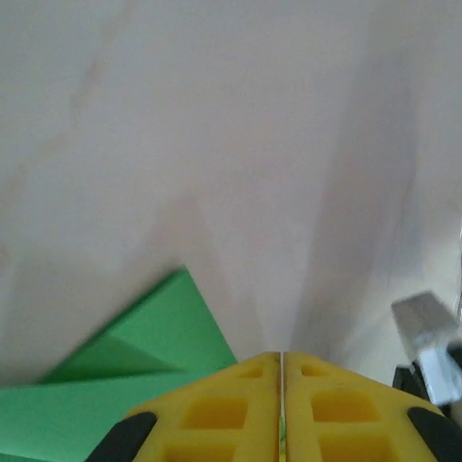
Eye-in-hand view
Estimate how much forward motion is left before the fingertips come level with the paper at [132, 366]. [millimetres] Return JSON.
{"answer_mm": 35}
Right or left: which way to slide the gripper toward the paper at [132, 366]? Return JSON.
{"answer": "left"}
